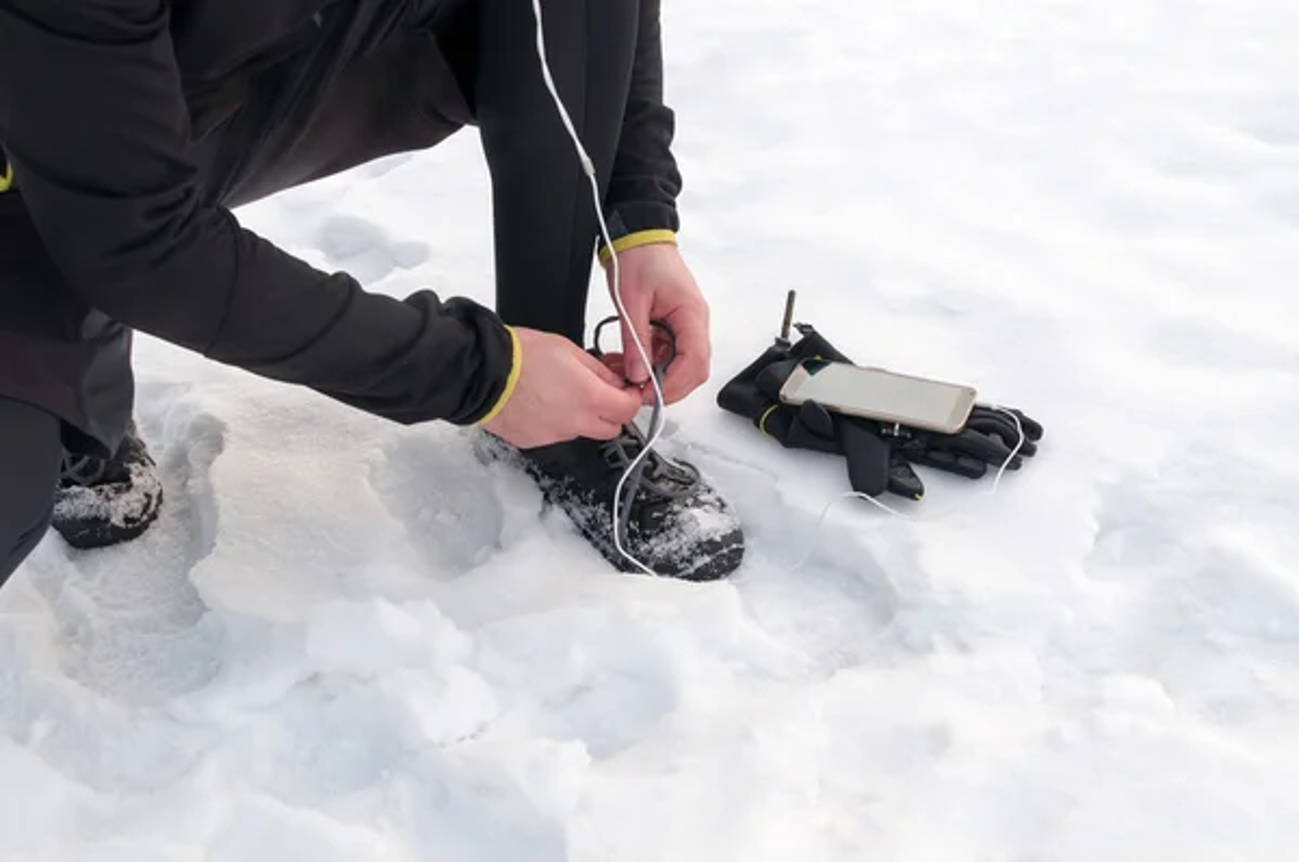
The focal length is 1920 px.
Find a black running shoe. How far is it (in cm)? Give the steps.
Position in the image: (652, 514)
Edge pixels: (486, 434), (743, 557)
Span in pixels = √((743 − 486)² + (557 − 434)²) = 285 px
Actual span ≈ 21.9 cm
Depth = focal length × actual span ÷ span in pixels = 1920 × 21.9 ÷ 285 = 147.5 cm
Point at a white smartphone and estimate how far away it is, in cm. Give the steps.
Position in the image: (882, 395)
Edge pixels: (789, 380), (971, 410)
Span in pixels = √((971 − 789)² + (410 − 380)²) = 184 px
Actual span ≈ 14.8 cm
Depth = focal length × actual span ÷ span in pixels = 1920 × 14.8 ÷ 184 = 154.4 cm
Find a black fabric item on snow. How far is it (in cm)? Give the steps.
Position in the image: (864, 436)
Edge pixels: (726, 388), (1020, 466)
Span in pixels = √((1020 − 726)² + (466 − 388)²) = 304 px
Actual span ≈ 24.2 cm
Depth = focal length × actual span ÷ span in pixels = 1920 × 24.2 ÷ 304 = 152.8 cm
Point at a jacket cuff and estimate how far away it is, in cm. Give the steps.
Position in the image: (509, 380)
Edge pixels: (486, 423), (518, 334)
Span in pixels = √((518 − 486)² + (423 − 334)²) = 95 px
Actual span ≈ 6.4 cm
Depth = focal length × actual span ÷ span in pixels = 1920 × 6.4 ÷ 95 = 129.3 cm
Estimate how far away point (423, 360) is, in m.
1.261
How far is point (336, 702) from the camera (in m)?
1.320
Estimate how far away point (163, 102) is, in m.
1.144
